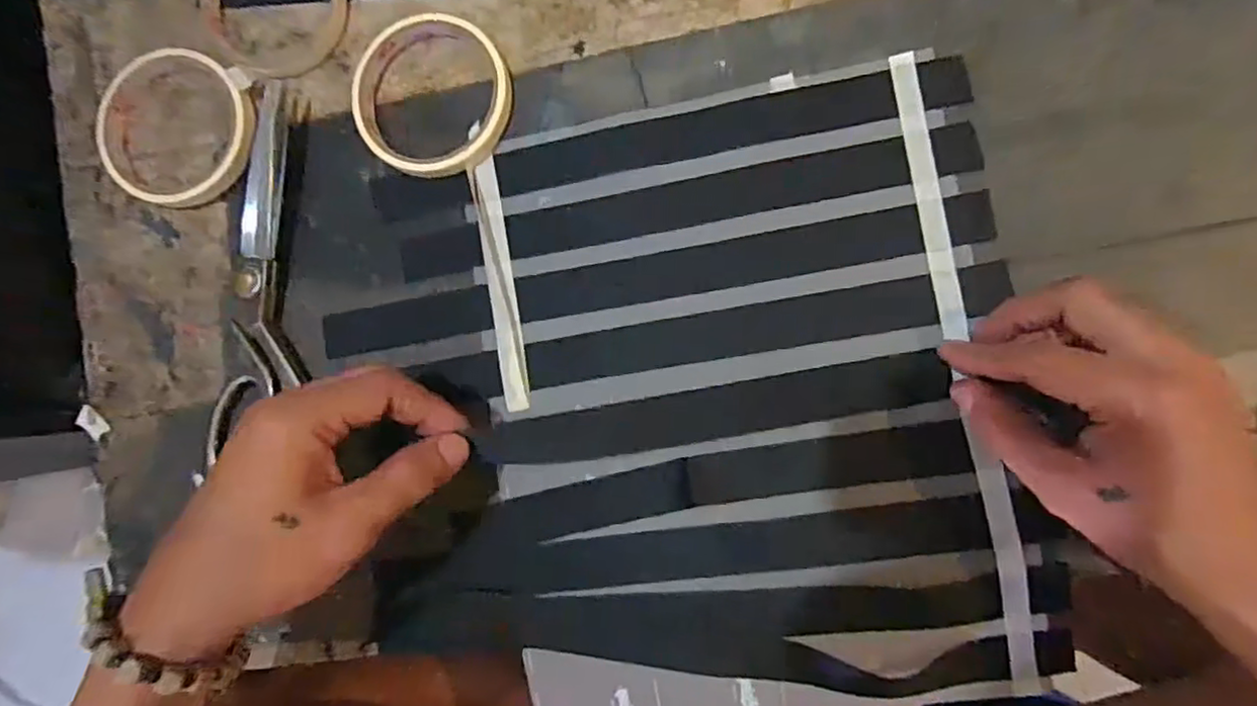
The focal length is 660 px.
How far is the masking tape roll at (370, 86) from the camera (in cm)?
36.8
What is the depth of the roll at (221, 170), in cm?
38.2
